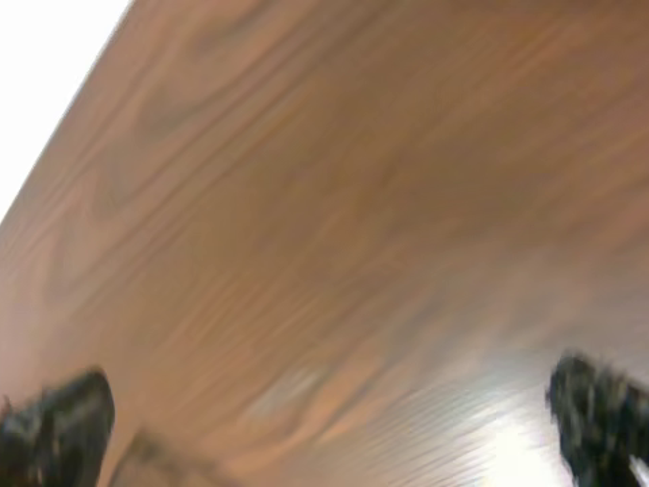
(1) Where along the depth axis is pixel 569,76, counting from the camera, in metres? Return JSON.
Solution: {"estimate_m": 0.207}
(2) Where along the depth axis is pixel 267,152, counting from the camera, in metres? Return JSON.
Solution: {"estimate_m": 0.300}
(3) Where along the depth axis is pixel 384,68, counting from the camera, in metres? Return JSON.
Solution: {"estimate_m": 0.249}
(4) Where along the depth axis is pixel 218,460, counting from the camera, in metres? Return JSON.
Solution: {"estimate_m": 0.394}
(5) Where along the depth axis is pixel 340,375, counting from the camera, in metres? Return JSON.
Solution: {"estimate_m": 0.308}
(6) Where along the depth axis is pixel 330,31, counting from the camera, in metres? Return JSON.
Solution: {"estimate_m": 0.260}
